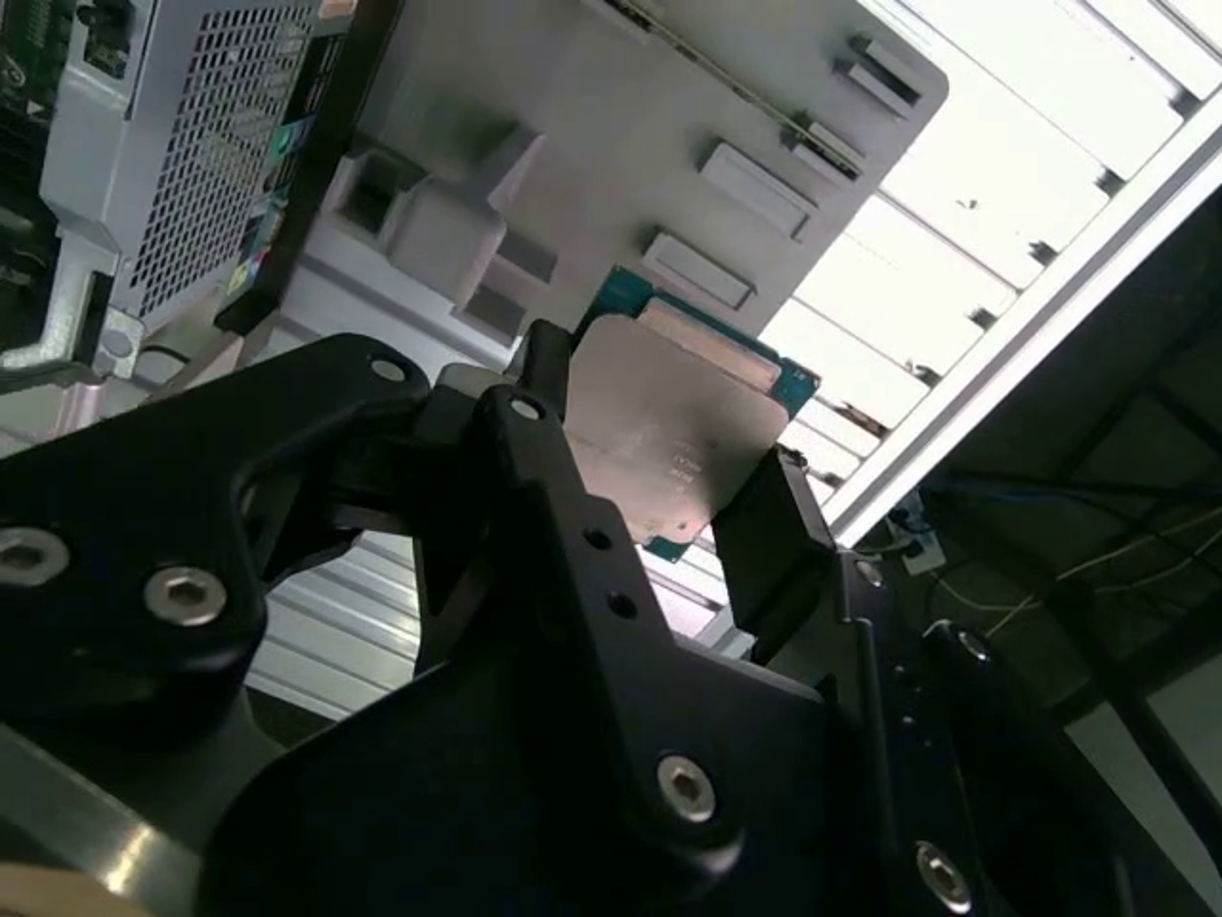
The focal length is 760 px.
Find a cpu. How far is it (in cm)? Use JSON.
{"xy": [673, 411], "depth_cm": 14.1}
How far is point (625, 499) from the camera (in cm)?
15.2
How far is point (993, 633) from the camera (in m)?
1.58
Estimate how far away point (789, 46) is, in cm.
32.0
